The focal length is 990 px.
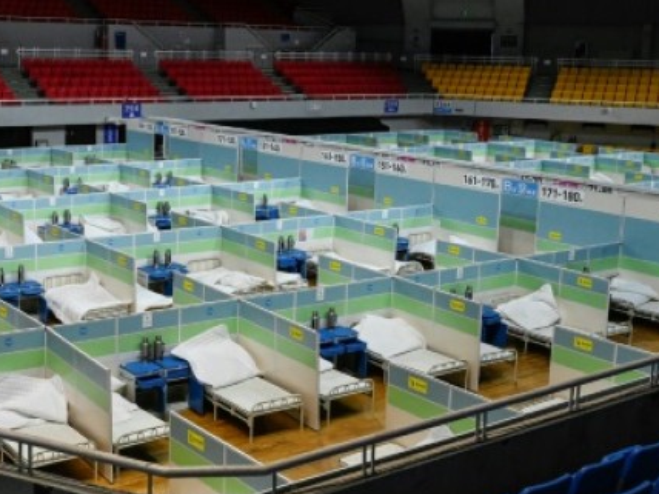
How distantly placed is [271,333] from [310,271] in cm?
513

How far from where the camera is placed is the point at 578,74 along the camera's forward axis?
109 feet

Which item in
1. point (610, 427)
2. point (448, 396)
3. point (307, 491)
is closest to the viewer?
point (307, 491)

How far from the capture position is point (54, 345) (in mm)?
9935

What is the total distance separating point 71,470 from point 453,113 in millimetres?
25923

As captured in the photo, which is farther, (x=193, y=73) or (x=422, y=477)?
(x=193, y=73)

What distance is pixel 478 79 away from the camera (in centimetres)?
3418

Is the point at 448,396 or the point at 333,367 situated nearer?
the point at 448,396

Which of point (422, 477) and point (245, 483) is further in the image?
point (245, 483)

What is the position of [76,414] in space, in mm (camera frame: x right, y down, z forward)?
(-2520, 1675, 9655)

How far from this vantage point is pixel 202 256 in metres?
15.4

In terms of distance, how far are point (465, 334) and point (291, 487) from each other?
690 cm

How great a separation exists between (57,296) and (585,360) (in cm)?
683

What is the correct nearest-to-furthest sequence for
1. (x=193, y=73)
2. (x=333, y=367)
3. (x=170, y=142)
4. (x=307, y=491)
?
(x=307, y=491) → (x=333, y=367) → (x=170, y=142) → (x=193, y=73)

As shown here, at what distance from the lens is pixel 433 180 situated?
58.3ft

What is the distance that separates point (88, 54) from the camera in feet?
105

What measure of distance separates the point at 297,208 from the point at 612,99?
1681 cm

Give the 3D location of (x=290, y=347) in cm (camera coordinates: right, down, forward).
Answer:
(-44, 111, 1099)

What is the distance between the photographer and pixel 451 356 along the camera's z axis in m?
12.2

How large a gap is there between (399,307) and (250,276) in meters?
2.82

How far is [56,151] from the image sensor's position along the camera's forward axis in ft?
73.3

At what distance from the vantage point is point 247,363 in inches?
447

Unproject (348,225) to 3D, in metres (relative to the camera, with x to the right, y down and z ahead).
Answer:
(0.31, -0.36, 16.57)
